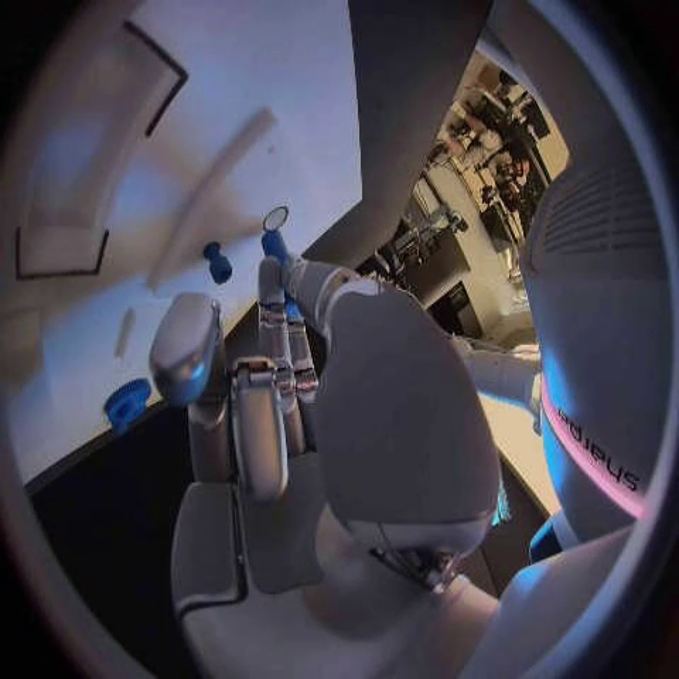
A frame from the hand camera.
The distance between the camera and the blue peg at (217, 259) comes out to 9.9 cm.
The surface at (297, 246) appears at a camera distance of 20.0 cm.
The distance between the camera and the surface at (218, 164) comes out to 6.4 cm.
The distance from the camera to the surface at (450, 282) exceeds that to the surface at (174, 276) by 114.8 cm.
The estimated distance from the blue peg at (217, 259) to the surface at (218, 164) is 4.7 cm.
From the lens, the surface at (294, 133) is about 8.0 cm away.
